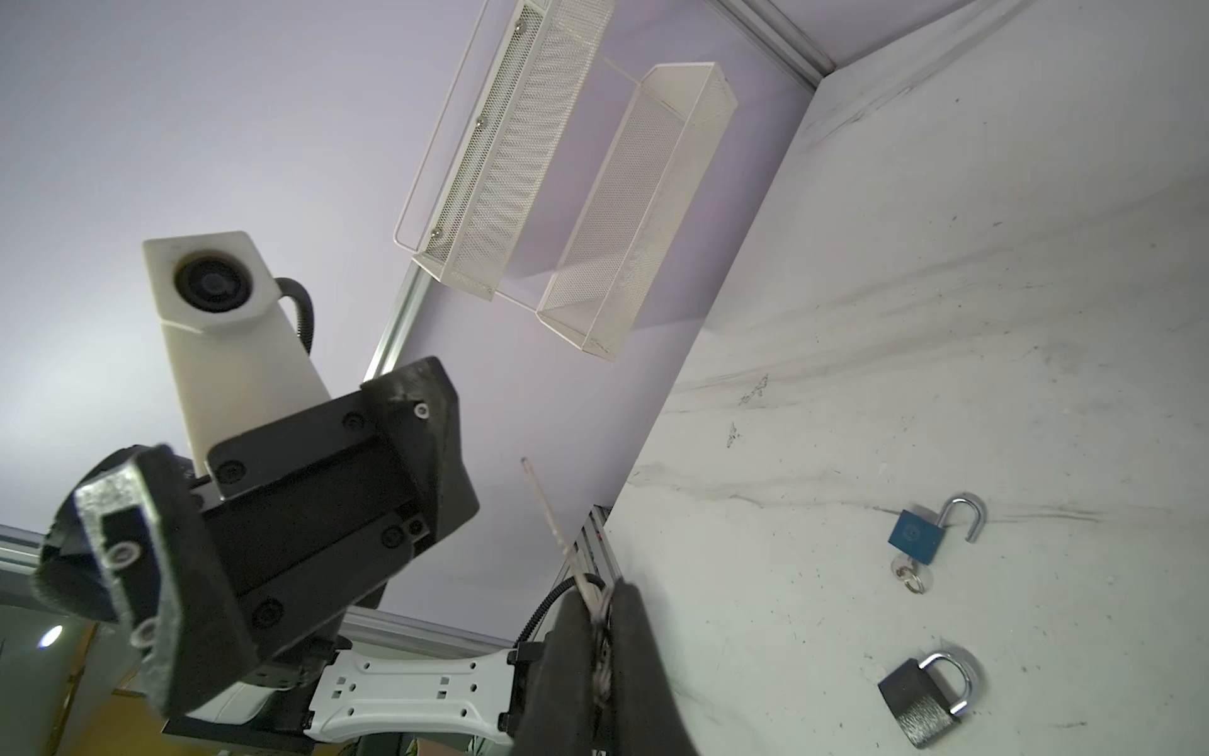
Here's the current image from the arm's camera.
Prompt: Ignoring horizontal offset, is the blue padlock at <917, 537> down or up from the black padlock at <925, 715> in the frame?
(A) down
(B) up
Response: (B)

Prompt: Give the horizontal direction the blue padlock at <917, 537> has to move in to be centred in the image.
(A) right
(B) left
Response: (B)

